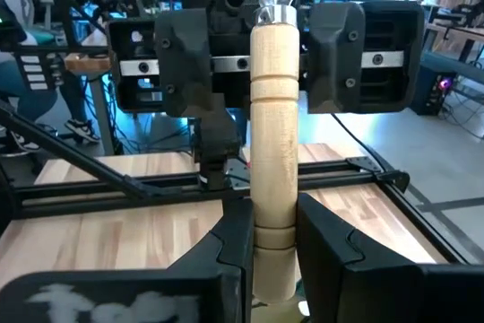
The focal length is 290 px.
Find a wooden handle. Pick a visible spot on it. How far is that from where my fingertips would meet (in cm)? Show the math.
Where the fingertips would meet: pixel (278, 208), depth ≈ 10.9 cm
Wooden handle: pixel (274, 40), depth ≈ 9.1 cm
Ahead = object depth - fingertip depth = 9.1 - 10.9 = -1.8 cm
Right of the fingertips ≈ -0.3 cm
Down from the fingertips ≈ -5.5 cm
Straight-line distance = √(ahead² + right² + down²) = √((-1.8)² + (-0.3)² + (-5.5)²) = 5.8 cm
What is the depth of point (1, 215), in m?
0.483
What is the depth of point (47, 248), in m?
0.456
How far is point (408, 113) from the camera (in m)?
3.124
